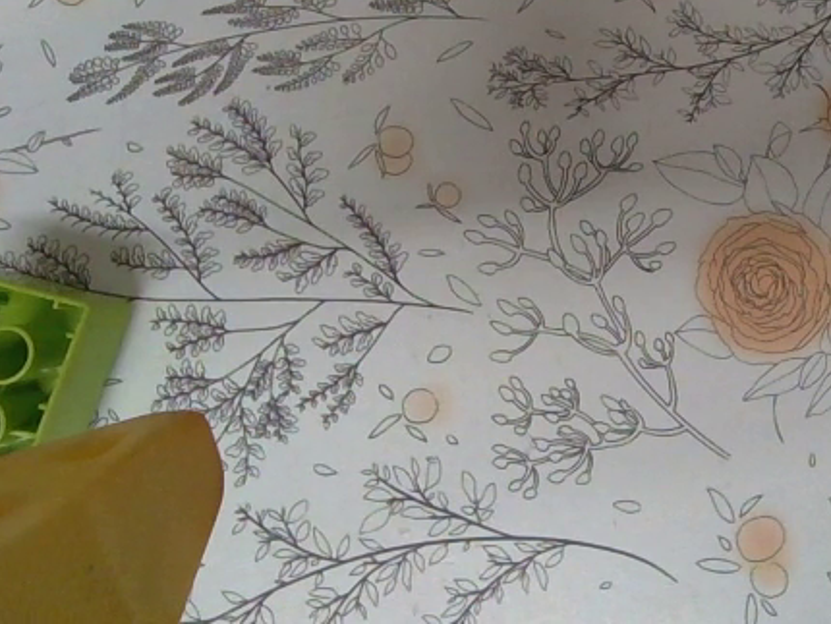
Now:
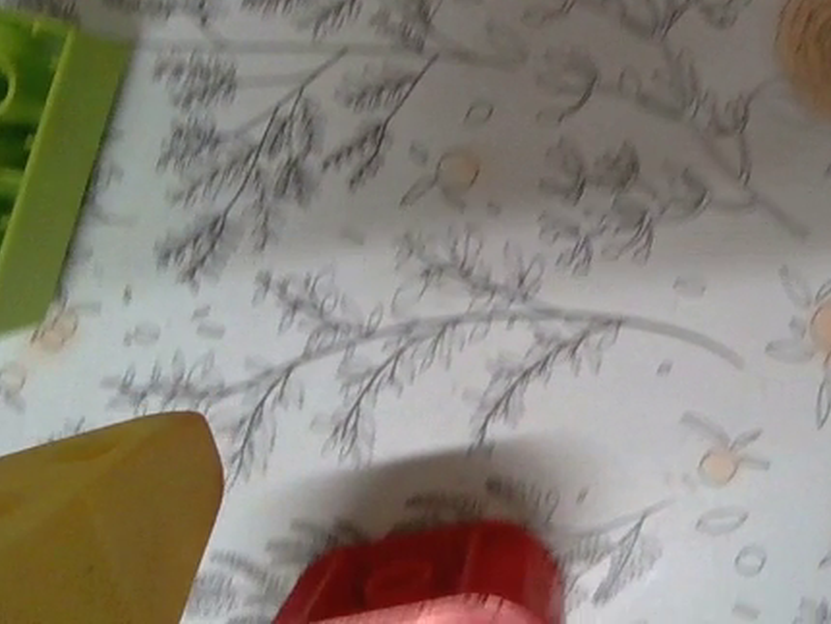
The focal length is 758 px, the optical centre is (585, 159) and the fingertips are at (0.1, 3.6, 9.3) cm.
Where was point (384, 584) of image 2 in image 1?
out of view
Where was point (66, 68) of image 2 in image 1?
[81, 336]
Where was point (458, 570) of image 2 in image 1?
out of view
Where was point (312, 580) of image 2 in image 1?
out of view
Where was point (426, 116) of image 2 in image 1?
[392, 358]
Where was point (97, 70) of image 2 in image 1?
[104, 327]
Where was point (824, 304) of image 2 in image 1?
[746, 521]
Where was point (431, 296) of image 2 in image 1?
[395, 523]
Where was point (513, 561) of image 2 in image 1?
out of view
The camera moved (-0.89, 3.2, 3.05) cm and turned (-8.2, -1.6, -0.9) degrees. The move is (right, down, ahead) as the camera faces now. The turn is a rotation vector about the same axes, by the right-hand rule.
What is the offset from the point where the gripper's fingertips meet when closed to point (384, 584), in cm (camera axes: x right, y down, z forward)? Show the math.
Same point in image 1: out of view, so can't triangulate
Estimated depth ≈ 15.0 cm
Right of the camera = (x - centre x) × depth / focal length = (384 - 585) × 15.0 / 758 = -4.0 cm
Down from the camera = (y - centre y) × depth / focal length = (584 - 159) × 15.0 / 758 = 8.4 cm
From the fingertips = (right, down, depth) - fingertips = (-4.0, 8.4, 15.0) - (0.1, 3.6, 9.3) = (-4.1, 4.8, 5.7) cm
Between the fingers? no
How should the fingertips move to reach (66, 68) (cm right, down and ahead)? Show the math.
Same point in image 1: (81, 336)
Lens distortion: small
Corrected for the turn = (81, 336) rotated by (8.2, 1.6, 0.9) degrees = (120, 215)
Disparity in y = 215 - 68 = 147 px
Pixels from centre = 215 - 159 = 56 px
Depth = (focal length × move down - pixels from centre × move ahead) / disparity = (758 × 3.2 - 56 × 3.05) / 147 = (2425.6 - 170.8) / 147 = 2254.8 / 147 = 15.3 cm
Right of the camera ≈ -10.6 cm
Down from the camera ≈ -1.9 cm
From the fingertips = (right, down, depth) - fingertips = (-10.6, -1.9, 15.3) - (0.1, 3.6, 9.3) = (-10.7, -5.5, 6.0) cm
Between the fingers? no
